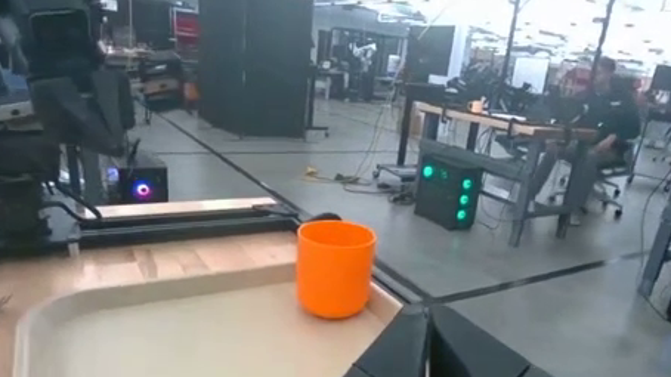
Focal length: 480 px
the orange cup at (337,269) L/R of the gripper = Left.
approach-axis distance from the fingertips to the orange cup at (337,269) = 14.5 inches.
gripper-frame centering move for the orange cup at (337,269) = Left by 2.2 inches and down by 5.5 inches.
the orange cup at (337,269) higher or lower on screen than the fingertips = Higher.
